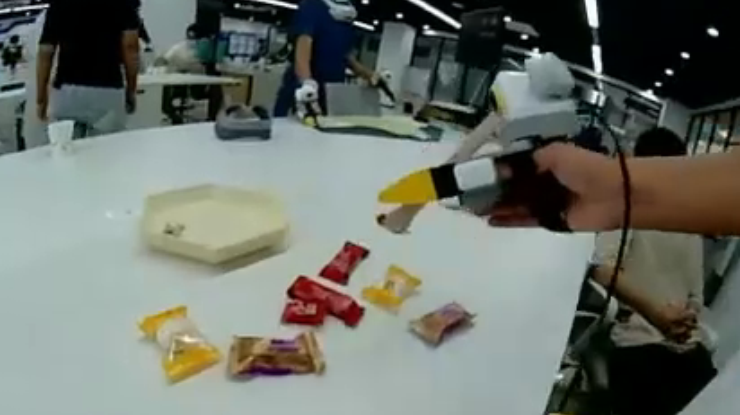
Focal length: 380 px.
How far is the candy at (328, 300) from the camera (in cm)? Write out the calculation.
True size: about 8.4 cm
Edge pixels: (293, 284), (362, 317)
Size in pixels = sqrt((362 - 293)^2 + (317 - 284)^2) = 76 px
Distance from the camera = focal length * true size / size in pixels = 380 * 8.4 / 76 = 42.0 cm
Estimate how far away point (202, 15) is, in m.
3.246
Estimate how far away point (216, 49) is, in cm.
356.5
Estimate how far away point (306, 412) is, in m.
0.281
